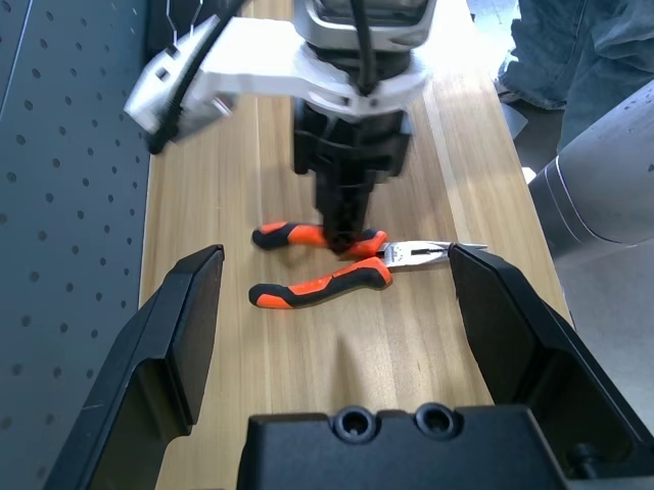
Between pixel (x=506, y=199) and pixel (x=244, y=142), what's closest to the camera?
pixel (x=506, y=199)

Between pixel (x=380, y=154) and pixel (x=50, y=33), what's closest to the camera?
pixel (x=380, y=154)

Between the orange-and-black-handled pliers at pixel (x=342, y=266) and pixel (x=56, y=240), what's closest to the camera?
pixel (x=56, y=240)

